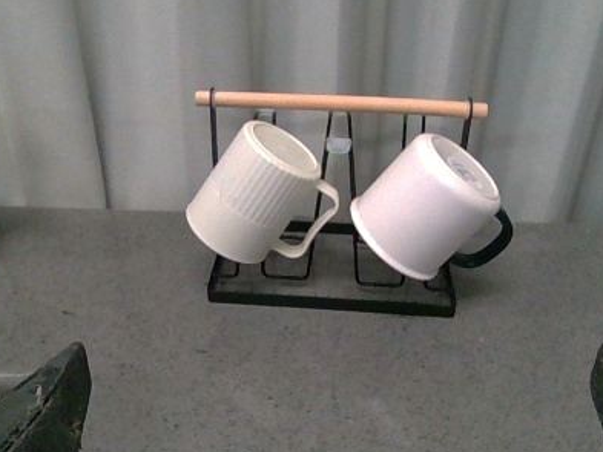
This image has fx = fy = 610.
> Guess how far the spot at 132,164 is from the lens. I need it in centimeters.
~68.4 cm
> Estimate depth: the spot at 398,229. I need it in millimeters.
~483 mm
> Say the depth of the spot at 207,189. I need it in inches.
~20.0 in
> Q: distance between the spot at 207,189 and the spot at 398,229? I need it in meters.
~0.159 m
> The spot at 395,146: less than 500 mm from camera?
Nope
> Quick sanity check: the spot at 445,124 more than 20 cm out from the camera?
Yep
